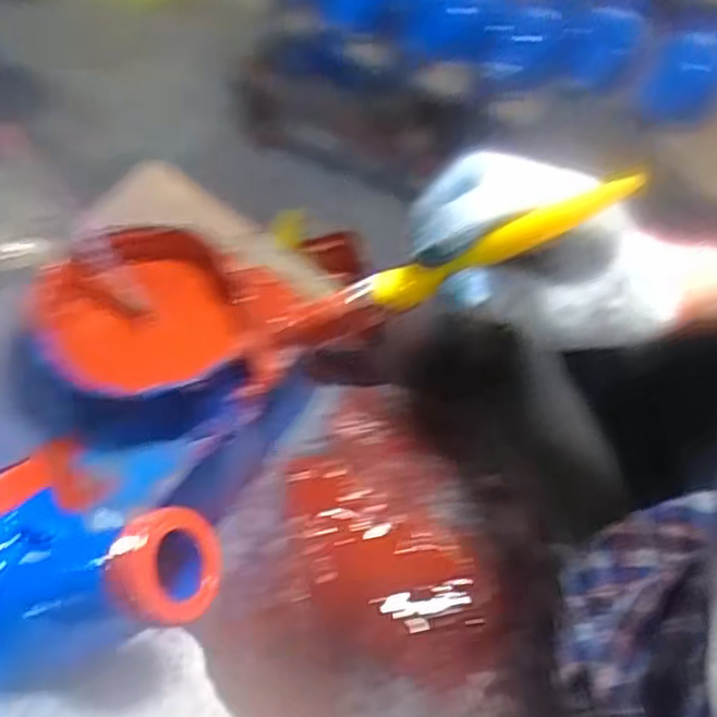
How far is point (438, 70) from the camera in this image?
2.755ft

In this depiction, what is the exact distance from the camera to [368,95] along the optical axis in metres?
1.010

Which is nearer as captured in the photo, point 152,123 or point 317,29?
point 317,29

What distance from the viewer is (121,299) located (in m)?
0.616

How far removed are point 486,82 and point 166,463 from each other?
55.0 cm

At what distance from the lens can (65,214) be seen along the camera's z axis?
113.6cm

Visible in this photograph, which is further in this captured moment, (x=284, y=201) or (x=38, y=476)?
(x=284, y=201)

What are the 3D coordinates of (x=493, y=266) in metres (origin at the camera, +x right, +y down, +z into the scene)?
(0.057, -0.039, 0.309)

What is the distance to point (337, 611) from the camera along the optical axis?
2.496ft

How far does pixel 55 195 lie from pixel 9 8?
413mm

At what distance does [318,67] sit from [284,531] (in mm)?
596

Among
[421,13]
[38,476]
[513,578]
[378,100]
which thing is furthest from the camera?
[378,100]

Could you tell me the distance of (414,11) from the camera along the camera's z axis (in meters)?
0.866

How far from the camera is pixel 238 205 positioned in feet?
3.647

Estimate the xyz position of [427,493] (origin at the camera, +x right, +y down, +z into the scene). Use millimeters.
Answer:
(78, 151, 820)

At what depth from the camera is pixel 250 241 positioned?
71.9cm

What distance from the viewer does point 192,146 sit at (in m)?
1.140

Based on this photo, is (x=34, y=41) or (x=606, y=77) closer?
(x=606, y=77)

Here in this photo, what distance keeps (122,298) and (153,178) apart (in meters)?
0.155

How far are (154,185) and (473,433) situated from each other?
0.455m

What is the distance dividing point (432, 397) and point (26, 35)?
932 mm

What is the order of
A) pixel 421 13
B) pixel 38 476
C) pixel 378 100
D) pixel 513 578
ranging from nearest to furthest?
pixel 38 476, pixel 513 578, pixel 421 13, pixel 378 100

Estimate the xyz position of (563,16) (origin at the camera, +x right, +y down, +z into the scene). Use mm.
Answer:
(230, -382, 816)
